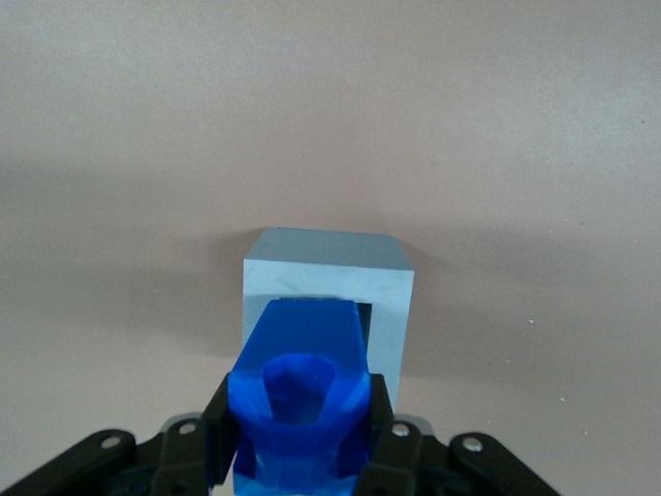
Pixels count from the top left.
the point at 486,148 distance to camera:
0.27 metres.
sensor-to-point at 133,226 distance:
0.28 metres.
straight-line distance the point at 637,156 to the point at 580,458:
0.26 metres.
